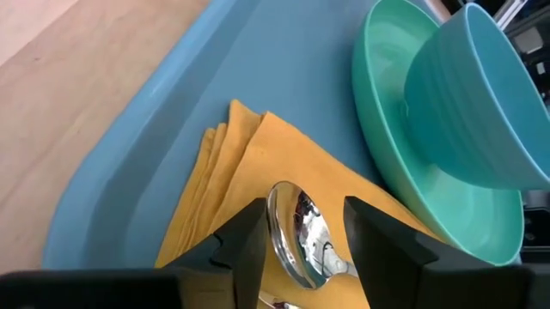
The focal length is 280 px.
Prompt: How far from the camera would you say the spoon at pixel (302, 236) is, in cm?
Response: It's roughly 11.5 centimetres from the lens.

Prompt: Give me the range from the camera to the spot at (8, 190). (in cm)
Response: About 9.1 centimetres from the camera.

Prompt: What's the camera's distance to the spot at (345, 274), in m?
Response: It's roughly 0.135 metres from the lens.

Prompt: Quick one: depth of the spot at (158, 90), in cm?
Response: 11.0 centimetres or so.

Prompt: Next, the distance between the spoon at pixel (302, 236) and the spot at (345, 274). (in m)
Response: Somewhere around 0.039 metres.

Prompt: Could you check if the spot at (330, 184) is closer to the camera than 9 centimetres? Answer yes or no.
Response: No.

